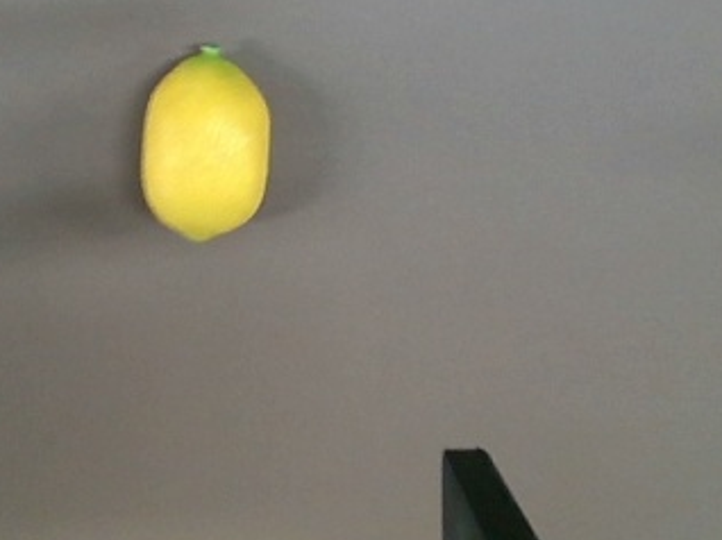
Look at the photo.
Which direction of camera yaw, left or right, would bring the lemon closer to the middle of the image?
left
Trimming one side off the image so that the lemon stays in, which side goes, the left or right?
right
